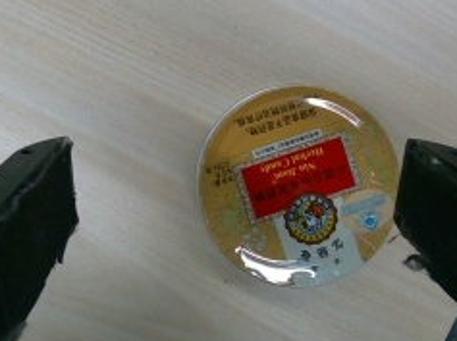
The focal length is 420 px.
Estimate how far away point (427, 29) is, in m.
0.167
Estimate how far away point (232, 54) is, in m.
0.166
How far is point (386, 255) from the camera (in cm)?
16.9
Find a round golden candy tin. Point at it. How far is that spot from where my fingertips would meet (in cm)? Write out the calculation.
Where the fingertips would meet: pixel (231, 159), depth ≈ 11.2 cm
Round golden candy tin: pixel (299, 158), depth ≈ 14.5 cm
Forward = object depth − fingertip depth = 14.5 − 11.2 = 3.3 cm
Right of the fingertips ≈ 2.6 cm
Down from the fingertips ≈ 0.2 cm
Total distance = √(forward² + right² + down²) = √(3.3² + 2.6² + 0.2²) = 4.2 cm
